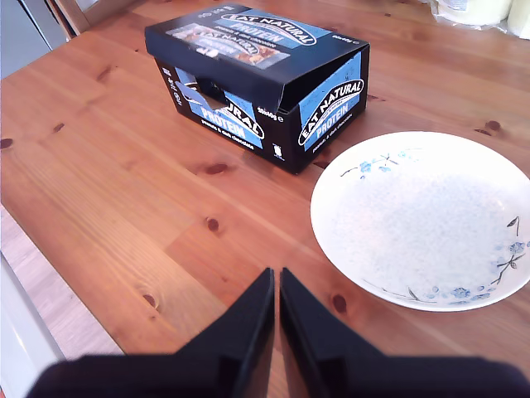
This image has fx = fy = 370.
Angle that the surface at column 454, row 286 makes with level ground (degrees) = 11 deg
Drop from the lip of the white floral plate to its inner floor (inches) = 1 in
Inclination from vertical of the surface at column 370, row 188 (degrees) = 80 deg
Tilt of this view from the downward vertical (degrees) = 41 deg
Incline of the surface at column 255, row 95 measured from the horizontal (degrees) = 75 deg
